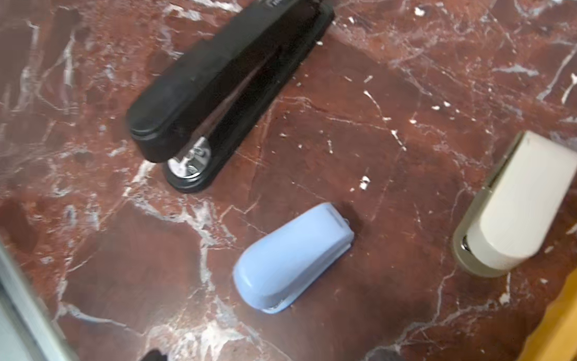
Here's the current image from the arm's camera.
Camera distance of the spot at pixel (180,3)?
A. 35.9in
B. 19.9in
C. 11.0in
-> C.
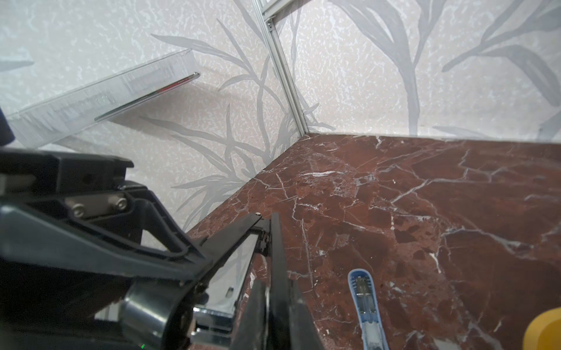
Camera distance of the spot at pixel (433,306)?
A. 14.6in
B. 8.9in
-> B.
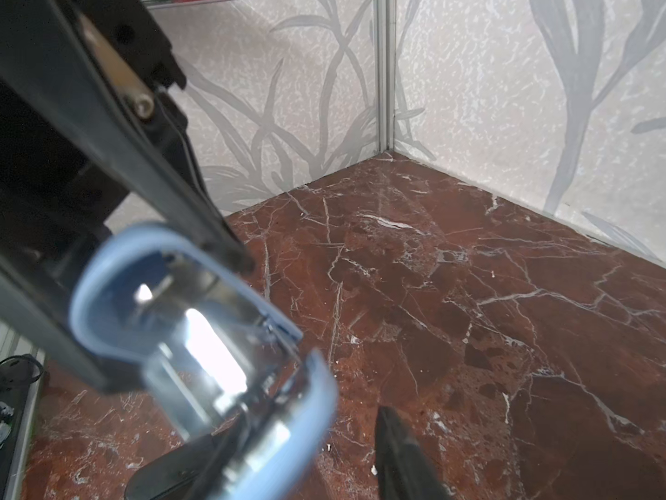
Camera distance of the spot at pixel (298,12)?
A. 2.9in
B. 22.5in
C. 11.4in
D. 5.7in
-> B.
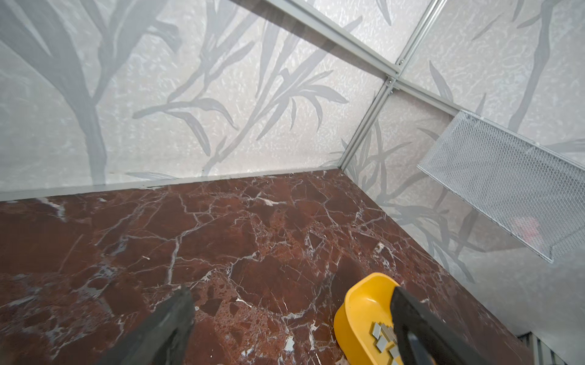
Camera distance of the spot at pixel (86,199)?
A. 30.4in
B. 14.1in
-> B.
